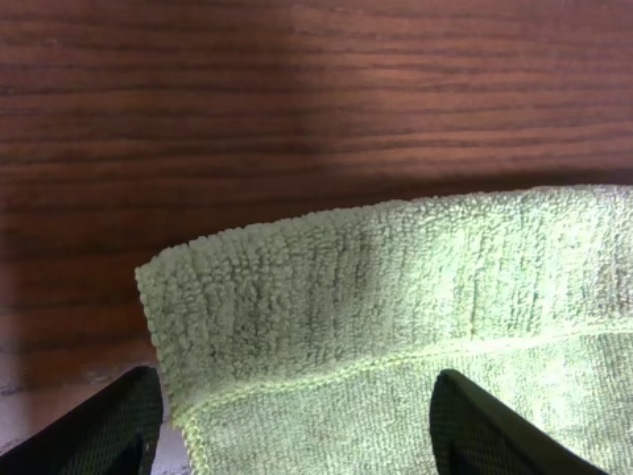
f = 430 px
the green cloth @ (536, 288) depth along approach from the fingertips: 0.05 metres
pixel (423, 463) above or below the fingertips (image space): Below
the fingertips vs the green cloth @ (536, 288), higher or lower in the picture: Lower
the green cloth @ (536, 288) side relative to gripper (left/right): Right
